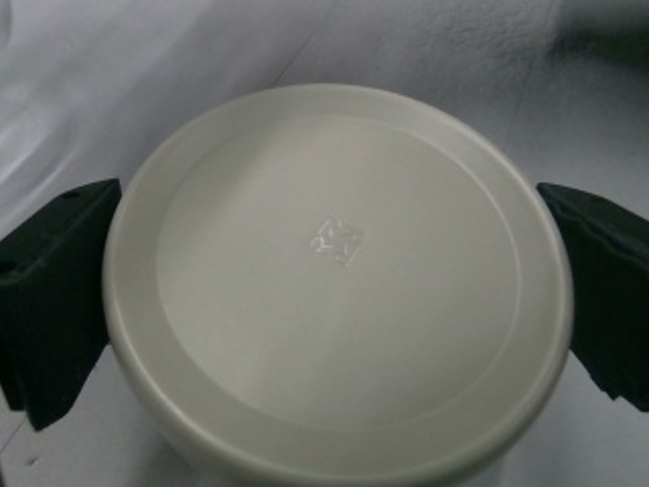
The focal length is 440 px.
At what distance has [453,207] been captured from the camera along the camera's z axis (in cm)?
8.0

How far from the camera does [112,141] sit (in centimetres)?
15.6

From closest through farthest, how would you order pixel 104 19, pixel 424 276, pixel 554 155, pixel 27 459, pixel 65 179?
pixel 424 276
pixel 27 459
pixel 65 179
pixel 554 155
pixel 104 19

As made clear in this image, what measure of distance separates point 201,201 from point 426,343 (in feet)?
0.148

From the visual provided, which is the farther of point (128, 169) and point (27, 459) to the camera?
point (128, 169)

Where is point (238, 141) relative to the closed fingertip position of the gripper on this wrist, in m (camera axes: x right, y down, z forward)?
(-0.015, -0.015, -0.024)

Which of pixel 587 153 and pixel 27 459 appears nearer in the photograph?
pixel 27 459

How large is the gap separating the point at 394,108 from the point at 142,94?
12.2 cm

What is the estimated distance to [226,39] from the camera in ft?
0.624

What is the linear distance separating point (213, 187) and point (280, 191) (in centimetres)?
1.2

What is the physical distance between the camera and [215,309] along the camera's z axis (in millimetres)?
69

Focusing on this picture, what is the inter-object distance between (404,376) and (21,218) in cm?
13.5

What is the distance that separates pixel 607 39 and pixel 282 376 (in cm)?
23.0

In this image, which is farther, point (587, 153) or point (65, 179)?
point (587, 153)

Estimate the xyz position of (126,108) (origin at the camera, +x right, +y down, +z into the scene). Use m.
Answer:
(-0.077, -0.052, 0.165)

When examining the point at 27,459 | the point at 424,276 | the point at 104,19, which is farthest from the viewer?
the point at 104,19

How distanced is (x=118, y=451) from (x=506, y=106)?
181mm

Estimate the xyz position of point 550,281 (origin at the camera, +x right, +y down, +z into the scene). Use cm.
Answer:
(3.6, 0.6, 7.3)

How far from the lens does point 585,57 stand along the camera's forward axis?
20.2cm

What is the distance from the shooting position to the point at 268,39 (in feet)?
0.628

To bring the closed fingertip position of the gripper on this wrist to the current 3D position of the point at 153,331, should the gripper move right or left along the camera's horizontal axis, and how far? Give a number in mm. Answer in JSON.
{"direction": "left", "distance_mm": 25}

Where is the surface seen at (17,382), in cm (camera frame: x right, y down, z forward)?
(-4.5, 2.1, 6.2)

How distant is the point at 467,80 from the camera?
18.8cm

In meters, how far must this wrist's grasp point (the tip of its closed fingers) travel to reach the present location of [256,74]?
0.101

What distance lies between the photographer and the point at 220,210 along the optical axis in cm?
7.7

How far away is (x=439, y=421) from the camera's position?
0.205 ft

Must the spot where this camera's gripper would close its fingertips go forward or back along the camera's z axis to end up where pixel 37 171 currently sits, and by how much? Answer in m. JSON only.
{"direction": "forward", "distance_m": 0.040}
